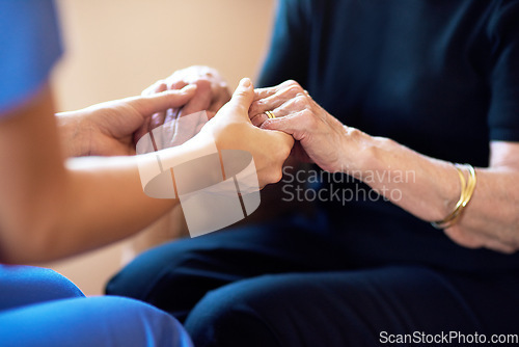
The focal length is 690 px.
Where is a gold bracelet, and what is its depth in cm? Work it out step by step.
Location: (463, 196)
Opposite edges: (445, 228), (472, 166)
Size in pixels = √((472 - 445)² + (228 - 166)²) = 68 px
Physical size ≈ 6.3 cm
Depth = focal length × physical size / size in pixels = 690 × 6.3 / 68 = 63.9 cm
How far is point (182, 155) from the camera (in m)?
0.54
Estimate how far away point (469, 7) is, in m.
0.67
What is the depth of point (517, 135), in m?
0.65
